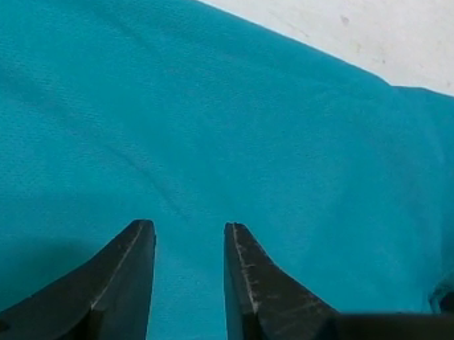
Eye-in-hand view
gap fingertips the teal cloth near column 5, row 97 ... 7.2 centimeters.
